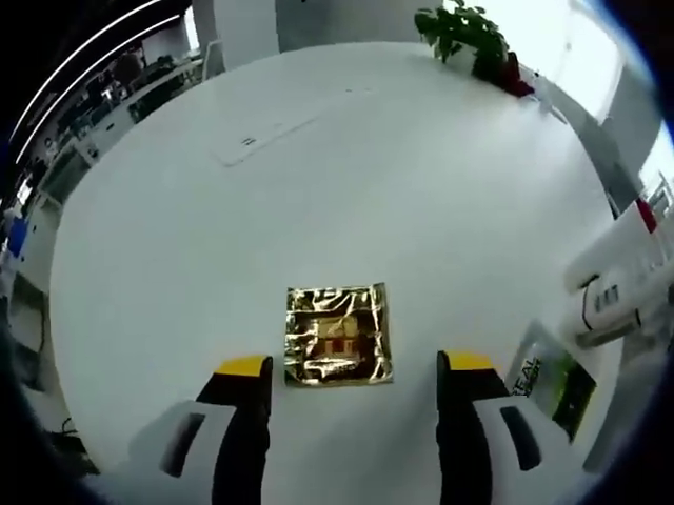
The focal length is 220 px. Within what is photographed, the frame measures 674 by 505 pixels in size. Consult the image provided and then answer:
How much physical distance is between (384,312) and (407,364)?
36 millimetres

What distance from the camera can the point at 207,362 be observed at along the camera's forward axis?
0.385ft

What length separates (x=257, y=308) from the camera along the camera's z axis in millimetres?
137

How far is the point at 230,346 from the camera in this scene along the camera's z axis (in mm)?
124

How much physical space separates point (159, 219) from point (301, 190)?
0.160 metres

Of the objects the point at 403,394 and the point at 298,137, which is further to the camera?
the point at 298,137

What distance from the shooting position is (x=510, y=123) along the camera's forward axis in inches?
12.16

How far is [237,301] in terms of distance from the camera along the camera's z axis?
13.9 cm

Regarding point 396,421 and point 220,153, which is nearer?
point 396,421

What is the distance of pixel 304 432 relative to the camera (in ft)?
0.326

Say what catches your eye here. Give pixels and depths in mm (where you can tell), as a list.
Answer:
- gold foil sachet (337, 336): 129 mm
- potted plant (463, 32)
- packet (553, 384)
- round white table (347, 179): 193 mm

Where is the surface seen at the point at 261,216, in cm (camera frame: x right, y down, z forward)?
(-6.6, -3.0, 17.4)

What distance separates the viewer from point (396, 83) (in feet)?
1.133

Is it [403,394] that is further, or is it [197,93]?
[197,93]

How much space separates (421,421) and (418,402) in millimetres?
14

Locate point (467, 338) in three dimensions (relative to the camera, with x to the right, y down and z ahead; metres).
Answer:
(0.085, 0.058, 0.126)

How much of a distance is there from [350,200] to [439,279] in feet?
0.310

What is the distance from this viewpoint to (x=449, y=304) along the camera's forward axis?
0.138m
